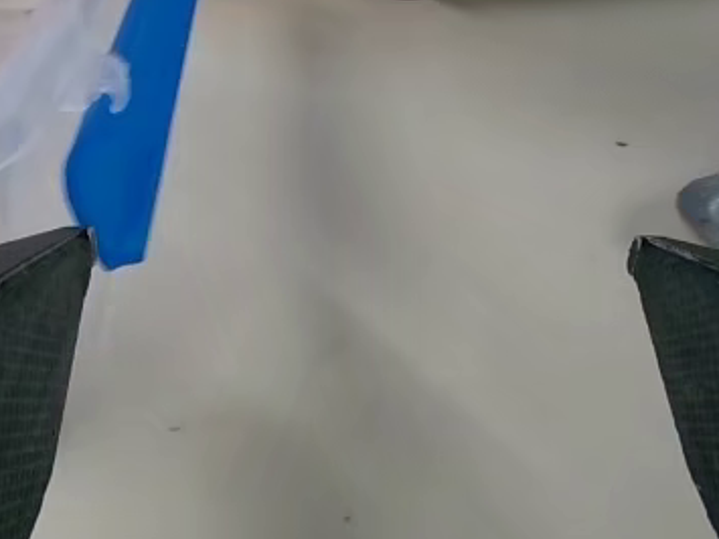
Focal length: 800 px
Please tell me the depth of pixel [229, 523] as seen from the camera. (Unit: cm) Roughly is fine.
13 centimetres
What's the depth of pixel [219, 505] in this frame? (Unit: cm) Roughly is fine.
14 centimetres
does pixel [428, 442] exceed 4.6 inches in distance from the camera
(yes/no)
yes
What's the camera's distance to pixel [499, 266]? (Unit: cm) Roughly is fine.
19 centimetres
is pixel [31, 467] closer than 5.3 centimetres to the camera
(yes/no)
no
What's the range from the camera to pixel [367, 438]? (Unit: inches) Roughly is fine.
6 inches
